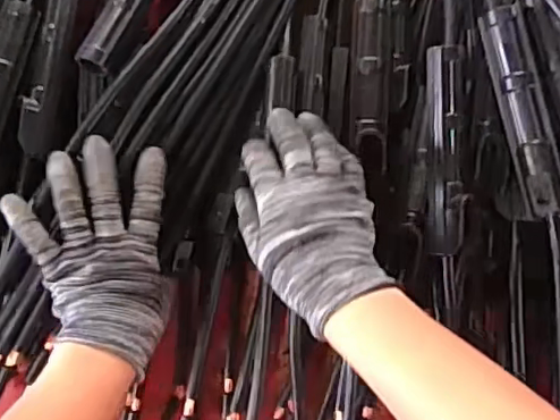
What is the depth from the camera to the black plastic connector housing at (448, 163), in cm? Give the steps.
Edge pixels: (445, 44), (446, 258)
Real size across the line of sight ≈ 16.0 cm
Size in pixels = sqrt((446 - 445)^2 + (258 - 44)^2) = 214 px
Focal length ≈ 650 px
Depth = focal length * real size / size in pixels = 650 * 16.0 / 214 = 48.6 cm
